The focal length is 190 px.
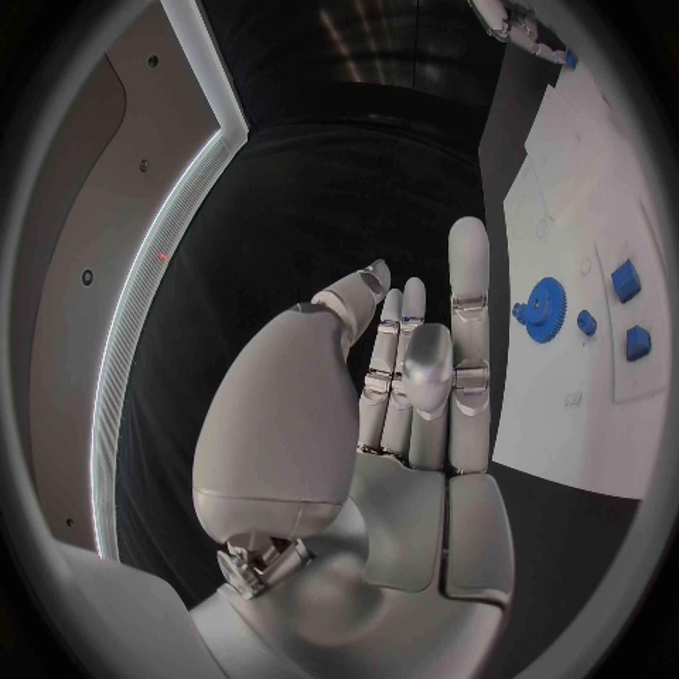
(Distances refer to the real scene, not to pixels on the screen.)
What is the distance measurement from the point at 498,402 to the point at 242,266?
34.78 inches

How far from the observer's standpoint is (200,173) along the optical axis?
92.4 centimetres

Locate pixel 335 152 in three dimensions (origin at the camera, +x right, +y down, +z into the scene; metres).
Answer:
(-0.030, -0.711, 0.743)

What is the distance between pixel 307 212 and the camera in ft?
2.28

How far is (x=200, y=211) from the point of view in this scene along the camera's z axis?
0.98m

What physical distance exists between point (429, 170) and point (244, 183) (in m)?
0.97

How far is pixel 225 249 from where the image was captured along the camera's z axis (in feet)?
2.58

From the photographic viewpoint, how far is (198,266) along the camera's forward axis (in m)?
0.83

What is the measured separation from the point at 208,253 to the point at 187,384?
0.54 metres

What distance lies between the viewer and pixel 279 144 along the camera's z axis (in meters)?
0.89

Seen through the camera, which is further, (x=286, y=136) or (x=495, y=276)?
(x=286, y=136)

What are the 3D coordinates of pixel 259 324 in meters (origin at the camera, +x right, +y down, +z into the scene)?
(-0.291, -0.046, 0.643)

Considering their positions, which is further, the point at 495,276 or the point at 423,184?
the point at 423,184

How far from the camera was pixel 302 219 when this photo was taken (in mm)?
692

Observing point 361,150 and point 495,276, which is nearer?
point 495,276

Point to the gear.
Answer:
(542,310)

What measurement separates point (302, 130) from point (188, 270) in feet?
3.02

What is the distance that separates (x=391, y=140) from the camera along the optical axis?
69.0cm
